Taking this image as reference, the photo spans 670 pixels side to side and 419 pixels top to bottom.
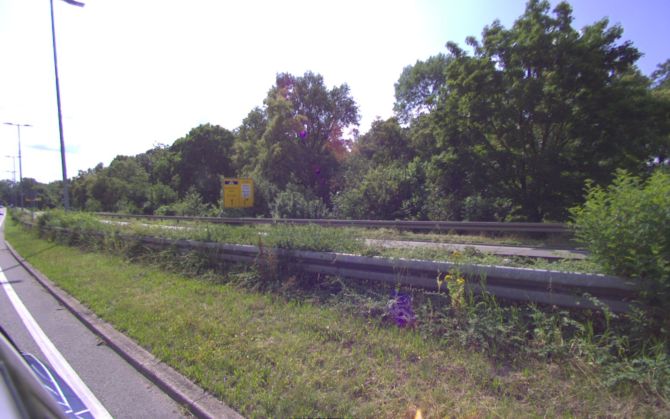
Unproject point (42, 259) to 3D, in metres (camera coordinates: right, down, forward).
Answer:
(-8.56, 1.47, 10.36)

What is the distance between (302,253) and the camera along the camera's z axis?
4867mm

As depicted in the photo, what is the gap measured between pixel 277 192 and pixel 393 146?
1969 centimetres

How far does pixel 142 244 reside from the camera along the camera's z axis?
873cm

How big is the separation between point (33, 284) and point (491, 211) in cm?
1538

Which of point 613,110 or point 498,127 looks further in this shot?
point 498,127

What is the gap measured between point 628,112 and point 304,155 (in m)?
27.8

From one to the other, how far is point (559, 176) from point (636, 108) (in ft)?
11.5

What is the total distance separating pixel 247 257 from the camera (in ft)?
19.1

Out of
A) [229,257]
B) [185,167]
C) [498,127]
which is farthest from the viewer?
[185,167]

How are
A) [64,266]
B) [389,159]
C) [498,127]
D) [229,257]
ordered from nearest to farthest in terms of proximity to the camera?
1. [229,257]
2. [64,266]
3. [498,127]
4. [389,159]

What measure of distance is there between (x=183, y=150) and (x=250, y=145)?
21.8 m

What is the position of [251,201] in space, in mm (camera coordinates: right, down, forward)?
(-6378, -563, 28412)

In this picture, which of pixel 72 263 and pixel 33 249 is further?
pixel 33 249

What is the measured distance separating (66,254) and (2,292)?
179 inches

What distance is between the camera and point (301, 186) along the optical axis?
4534 centimetres

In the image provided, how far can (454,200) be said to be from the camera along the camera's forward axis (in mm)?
16246

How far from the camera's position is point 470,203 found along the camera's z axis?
603 inches

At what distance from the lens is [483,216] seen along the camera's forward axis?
15.0 m

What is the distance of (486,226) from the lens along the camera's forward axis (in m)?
13.7

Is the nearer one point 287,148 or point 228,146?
point 287,148

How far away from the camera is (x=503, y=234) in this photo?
50.9ft

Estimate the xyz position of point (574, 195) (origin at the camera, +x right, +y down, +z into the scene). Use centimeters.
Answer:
(1065, -56, 1515)
